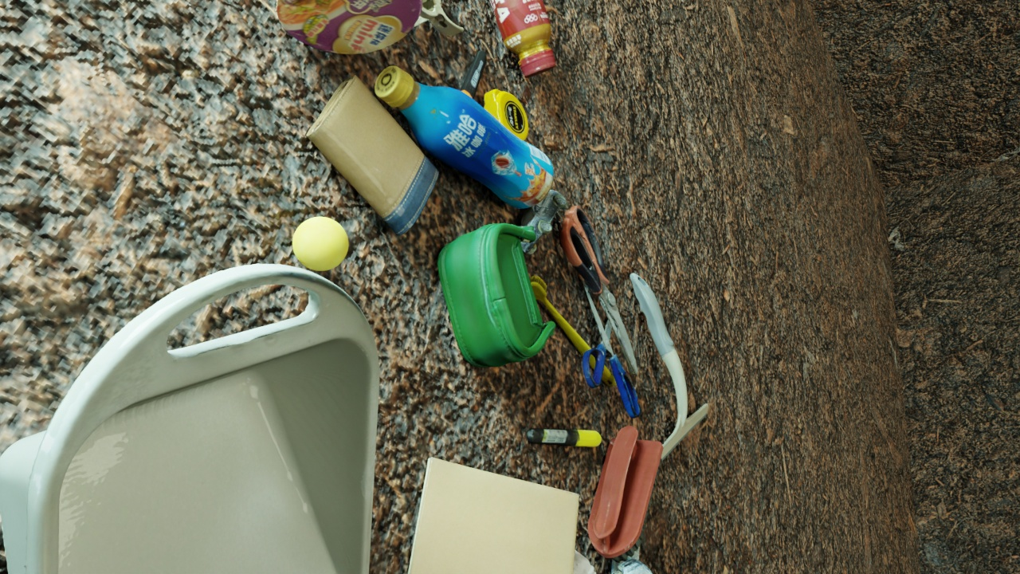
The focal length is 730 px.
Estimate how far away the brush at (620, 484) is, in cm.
80.4
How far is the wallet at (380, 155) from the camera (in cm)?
61.6
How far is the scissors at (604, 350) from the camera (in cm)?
85.8
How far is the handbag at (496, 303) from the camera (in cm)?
69.6
